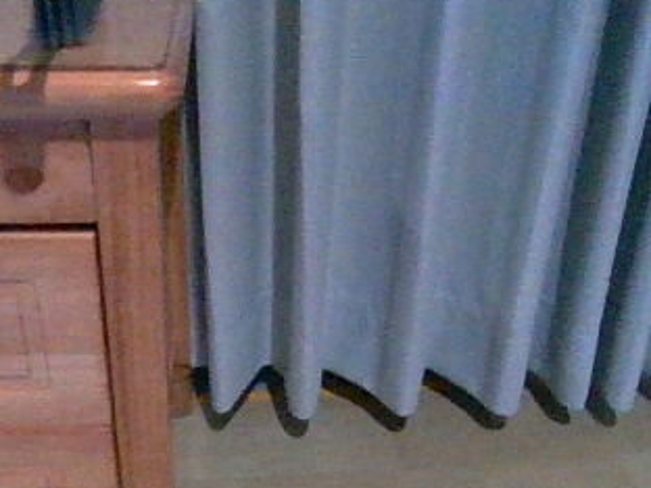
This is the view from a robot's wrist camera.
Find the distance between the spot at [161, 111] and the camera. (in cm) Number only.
47.5
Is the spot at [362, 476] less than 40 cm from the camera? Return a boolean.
False
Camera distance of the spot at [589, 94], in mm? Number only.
852
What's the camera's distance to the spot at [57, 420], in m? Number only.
0.559
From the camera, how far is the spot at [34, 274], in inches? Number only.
20.3
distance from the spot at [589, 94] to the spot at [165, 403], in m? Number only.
0.527
